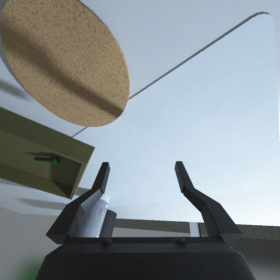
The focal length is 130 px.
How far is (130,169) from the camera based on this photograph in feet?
0.66

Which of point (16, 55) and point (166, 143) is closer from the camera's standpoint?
point (16, 55)

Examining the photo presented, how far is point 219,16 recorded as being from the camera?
0.07m

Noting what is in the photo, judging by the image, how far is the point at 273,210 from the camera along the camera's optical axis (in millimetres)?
234

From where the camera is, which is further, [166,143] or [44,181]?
[44,181]

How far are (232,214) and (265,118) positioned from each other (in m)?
0.26

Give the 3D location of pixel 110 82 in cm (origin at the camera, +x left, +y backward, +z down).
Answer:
(2.4, -10.3, -4.6)

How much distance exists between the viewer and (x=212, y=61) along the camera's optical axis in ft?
0.28

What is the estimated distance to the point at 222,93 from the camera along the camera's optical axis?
0.10 m

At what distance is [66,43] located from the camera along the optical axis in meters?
0.09

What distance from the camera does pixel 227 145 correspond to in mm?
138

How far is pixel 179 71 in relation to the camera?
9.4 centimetres

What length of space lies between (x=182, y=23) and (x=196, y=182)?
0.642 ft

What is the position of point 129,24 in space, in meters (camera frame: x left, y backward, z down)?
(0.006, -0.080, -0.073)

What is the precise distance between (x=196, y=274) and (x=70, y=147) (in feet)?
0.52

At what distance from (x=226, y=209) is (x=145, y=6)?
13.24 inches
